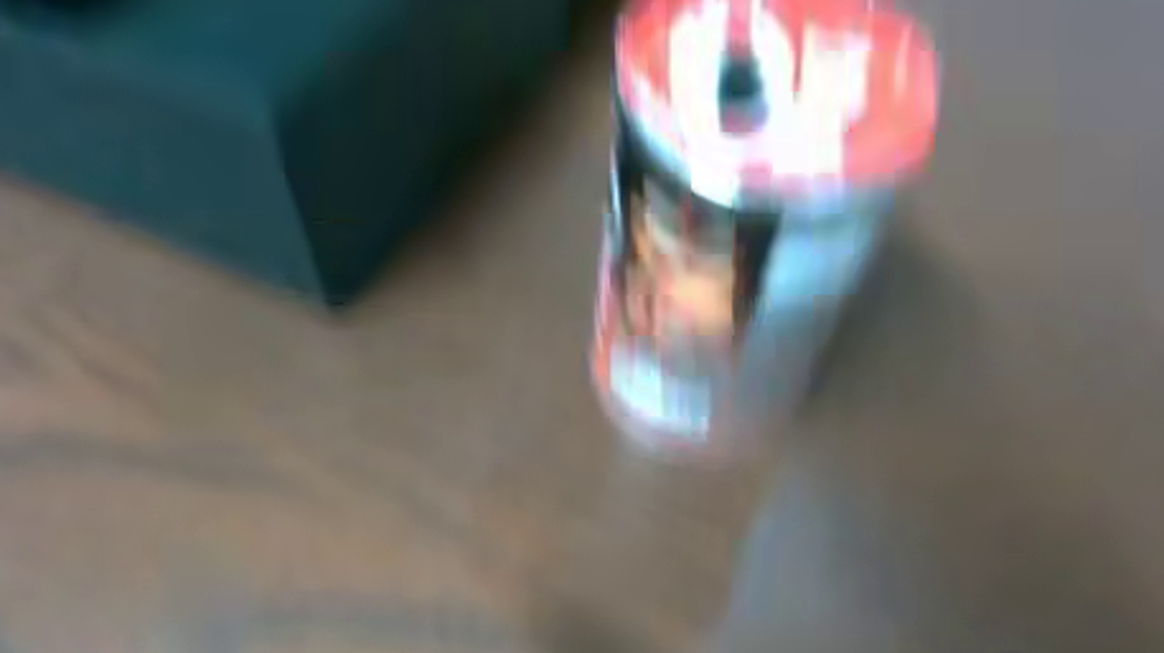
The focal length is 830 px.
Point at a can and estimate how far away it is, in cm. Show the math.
Pixel: (776, 62)
Opposite edges: (608, 202), (882, 222)
Apparent size = √((882 − 608)² + (222 − 202)²) = 275 px
Physical size ≈ 6.0 cm
Distance from the camera = focal length × physical size / apparent size = 830 × 6.0 / 275 = 18.1 cm
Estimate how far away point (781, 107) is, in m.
0.172
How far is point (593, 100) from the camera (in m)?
0.326
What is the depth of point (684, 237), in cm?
17.7
